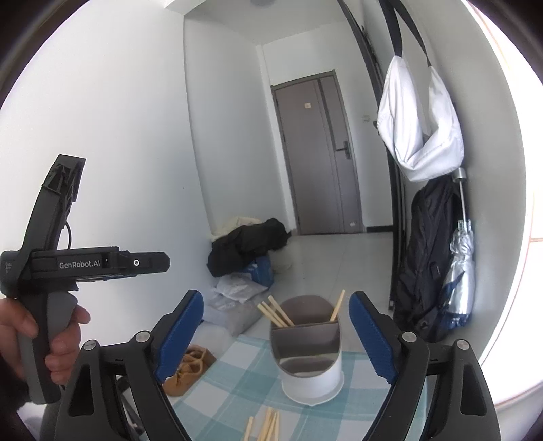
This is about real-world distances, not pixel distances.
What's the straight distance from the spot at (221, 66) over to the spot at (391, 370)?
about 219.8 cm
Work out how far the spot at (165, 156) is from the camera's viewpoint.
about 102.5 cm
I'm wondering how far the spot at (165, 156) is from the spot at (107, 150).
about 37.5 cm
